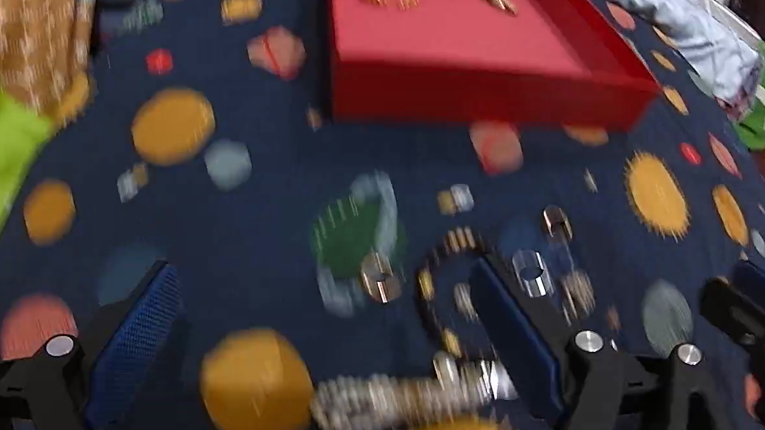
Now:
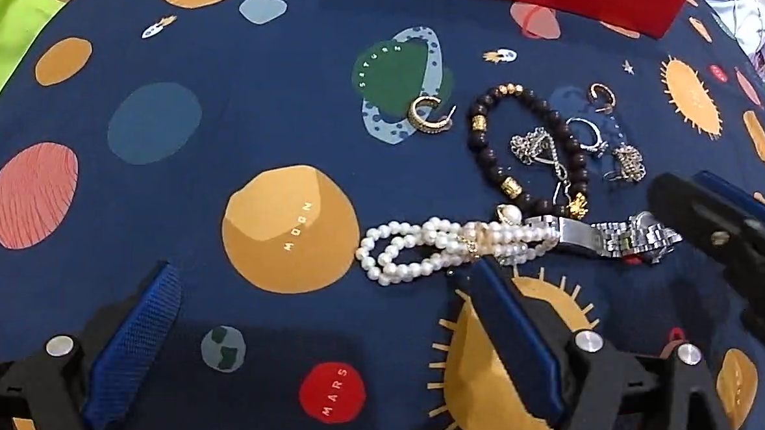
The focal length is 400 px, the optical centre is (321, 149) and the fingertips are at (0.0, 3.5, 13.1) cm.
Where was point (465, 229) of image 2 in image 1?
[401, 394]
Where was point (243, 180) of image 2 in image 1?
[215, 339]
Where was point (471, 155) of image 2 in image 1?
[416, 313]
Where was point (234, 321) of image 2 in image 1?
out of view
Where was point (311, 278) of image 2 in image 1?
out of view
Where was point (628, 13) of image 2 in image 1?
[594, 118]
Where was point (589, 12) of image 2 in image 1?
[553, 124]
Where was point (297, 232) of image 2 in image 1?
[262, 392]
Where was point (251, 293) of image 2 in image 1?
out of view
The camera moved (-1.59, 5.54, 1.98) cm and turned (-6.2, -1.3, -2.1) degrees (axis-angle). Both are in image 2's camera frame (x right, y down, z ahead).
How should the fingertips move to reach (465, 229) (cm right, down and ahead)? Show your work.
Match in image 1: (401, 394)
Lens distortion: too large to triangulate
Depth by eye ≈ 12.3 cm
Right of the camera ≈ 4.7 cm
Down from the camera ≈ 2.6 cm
Offset = (right, down, depth) − fingertips = (4.7, 2.6, 12.3) − (0.0, 3.5, 13.1) = (4.7, -0.9, -0.8) cm
If I closed now, would that point be between the fingertips? maybe
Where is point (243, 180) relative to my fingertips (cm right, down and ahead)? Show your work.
Match in image 1: (215, 339)
Lens distortion: too large to triangulate
Depth by eye ≈ 14.1 cm
Right of the camera = (x − centre x) × depth / focal length = (243 − 321) × 14.1 / 400 = -2.7 cm
Down from the camera = (y − centre y) × depth / focal length = (180 − 149) × 14.1 / 400 = 1.1 cm
Offset = (right, down, depth) − fingertips = (-2.7, 1.1, 14.1) − (0.0, 3.5, 13.1) = (-2.7, -2.4, 1.0) cm
If I closed now, would that point be between the fingertips? no
